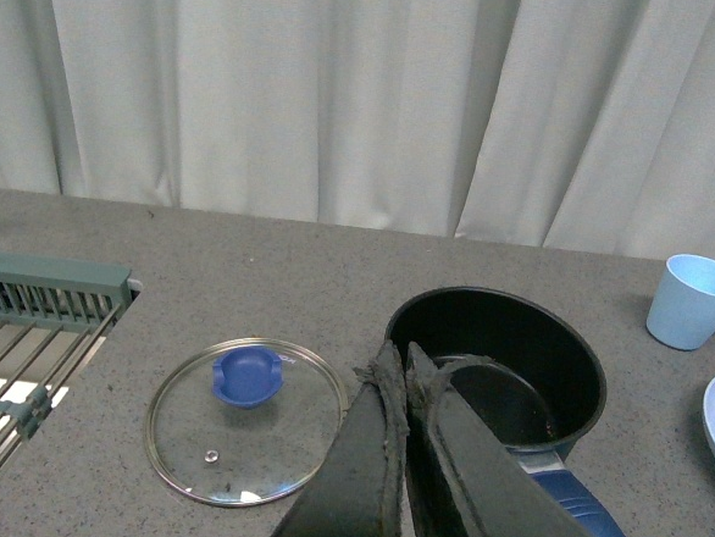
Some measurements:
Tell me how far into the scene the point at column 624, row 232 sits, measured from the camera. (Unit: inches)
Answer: 26.9 in
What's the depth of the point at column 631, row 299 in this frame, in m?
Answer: 0.610 m
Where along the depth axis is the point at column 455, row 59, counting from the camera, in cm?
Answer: 55.5 cm
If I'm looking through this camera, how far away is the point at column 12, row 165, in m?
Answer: 0.706 m
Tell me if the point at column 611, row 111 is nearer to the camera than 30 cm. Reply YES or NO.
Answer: NO
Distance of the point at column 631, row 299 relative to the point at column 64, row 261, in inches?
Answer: 27.6 in
